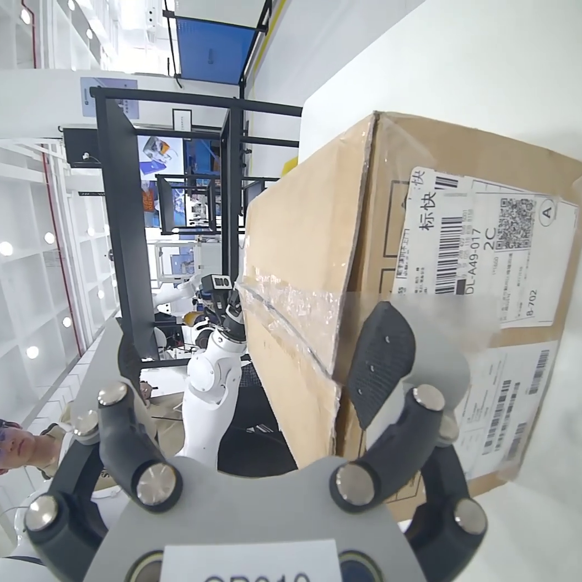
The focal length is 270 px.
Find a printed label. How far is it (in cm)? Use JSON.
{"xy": [495, 415], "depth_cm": 16.6}
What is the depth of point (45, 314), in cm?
433.6
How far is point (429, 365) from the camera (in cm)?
7.4
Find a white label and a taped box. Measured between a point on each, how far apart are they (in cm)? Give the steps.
White label: at (290, 560), depth: about 4.6 cm
Taped box: at (407, 205), depth: about 12.2 cm
Offset across the image: about 10.7 cm
Depth offset = 12.2 - 4.6 = 7.6 cm
Total distance = sqrt(offset across the image^2 + depth offset^2) = sqrt(10.7^2 + 7.6^2) = 13.1 cm
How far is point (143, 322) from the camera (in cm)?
89.7
